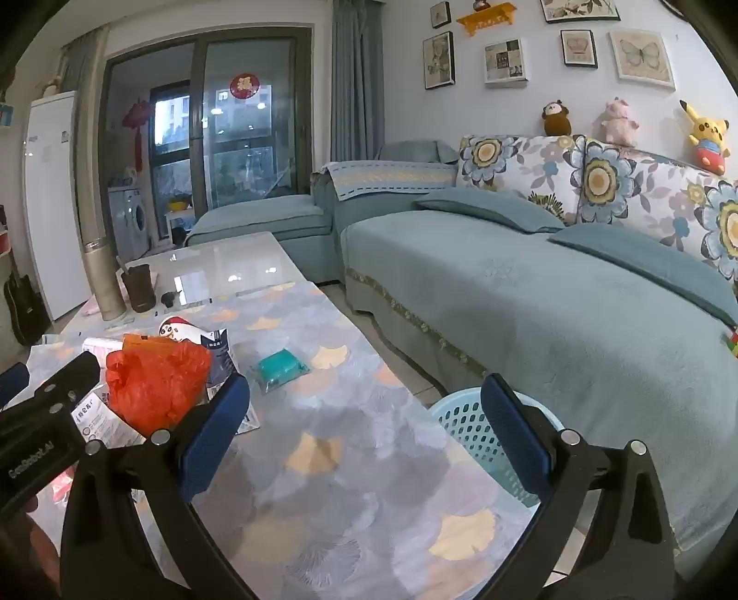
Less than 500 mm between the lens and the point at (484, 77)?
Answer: no
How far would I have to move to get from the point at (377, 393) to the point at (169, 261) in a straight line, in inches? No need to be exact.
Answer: 37 in
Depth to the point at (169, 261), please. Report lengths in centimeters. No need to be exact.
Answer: 83 cm
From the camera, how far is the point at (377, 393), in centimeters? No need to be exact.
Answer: 30 cm
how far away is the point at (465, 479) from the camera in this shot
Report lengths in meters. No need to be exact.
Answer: 0.20 m
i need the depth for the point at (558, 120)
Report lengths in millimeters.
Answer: 886 mm
